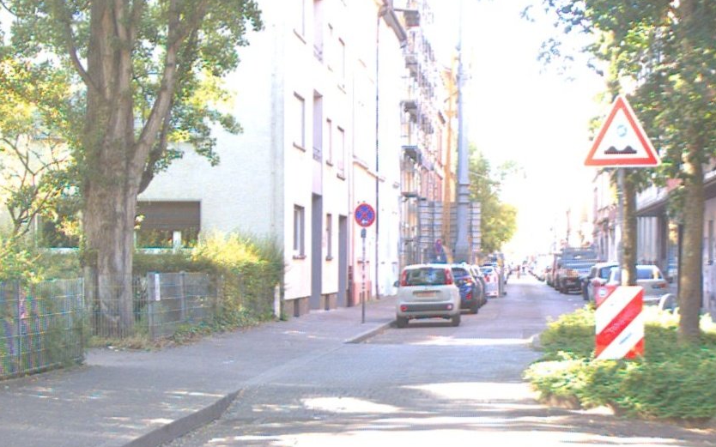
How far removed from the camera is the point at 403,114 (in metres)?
67.2

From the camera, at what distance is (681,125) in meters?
14.4

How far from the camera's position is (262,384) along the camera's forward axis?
56.1 feet

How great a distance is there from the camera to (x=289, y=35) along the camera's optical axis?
113ft

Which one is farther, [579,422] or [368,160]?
[368,160]

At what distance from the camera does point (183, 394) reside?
1605cm

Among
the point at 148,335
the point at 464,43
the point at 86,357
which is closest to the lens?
the point at 86,357

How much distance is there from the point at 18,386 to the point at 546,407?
19.6 feet

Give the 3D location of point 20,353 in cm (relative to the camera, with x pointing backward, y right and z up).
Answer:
(-1639, -394, -145)

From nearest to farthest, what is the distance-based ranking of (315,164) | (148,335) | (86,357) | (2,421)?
(2,421)
(86,357)
(148,335)
(315,164)

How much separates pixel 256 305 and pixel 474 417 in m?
17.0

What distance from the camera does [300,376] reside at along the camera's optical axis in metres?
18.4

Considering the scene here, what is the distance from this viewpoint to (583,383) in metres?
14.7

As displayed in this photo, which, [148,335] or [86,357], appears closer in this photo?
[86,357]

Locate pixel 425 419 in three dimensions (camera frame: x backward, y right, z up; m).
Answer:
(-14.35, 0.71, -1.94)

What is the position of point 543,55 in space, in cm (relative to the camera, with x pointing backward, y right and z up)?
(-1883, 251, 218)

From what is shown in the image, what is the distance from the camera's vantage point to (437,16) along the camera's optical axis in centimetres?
7661

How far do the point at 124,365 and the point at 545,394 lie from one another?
22.7 feet

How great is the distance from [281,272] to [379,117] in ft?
75.2

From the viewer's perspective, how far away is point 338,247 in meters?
44.0

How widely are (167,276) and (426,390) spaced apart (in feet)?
27.2

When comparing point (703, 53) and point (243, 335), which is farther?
point (243, 335)

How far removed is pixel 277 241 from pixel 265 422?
1957 cm
